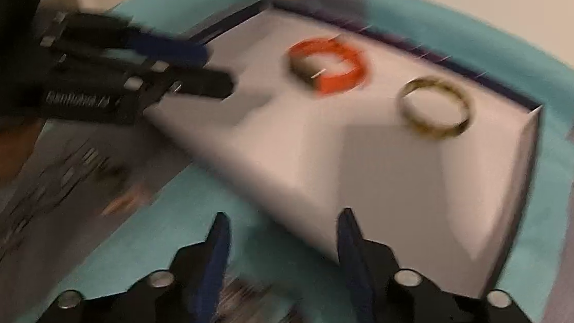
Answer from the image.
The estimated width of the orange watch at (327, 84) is 6.4 cm.
